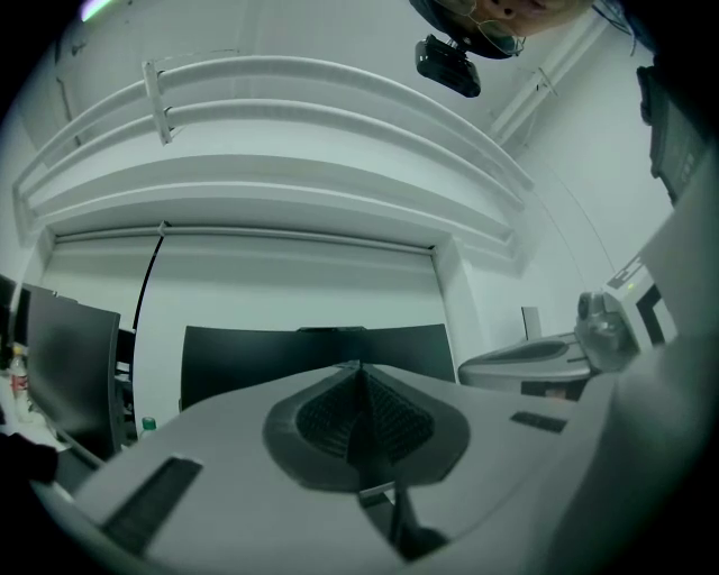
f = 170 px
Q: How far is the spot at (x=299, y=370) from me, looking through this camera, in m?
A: Around 0.247 m
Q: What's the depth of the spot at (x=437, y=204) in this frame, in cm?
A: Around 102.8 cm
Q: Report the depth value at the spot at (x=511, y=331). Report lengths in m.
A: Around 0.917 m
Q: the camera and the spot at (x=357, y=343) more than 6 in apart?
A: Yes
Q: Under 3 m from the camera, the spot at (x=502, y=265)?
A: Yes
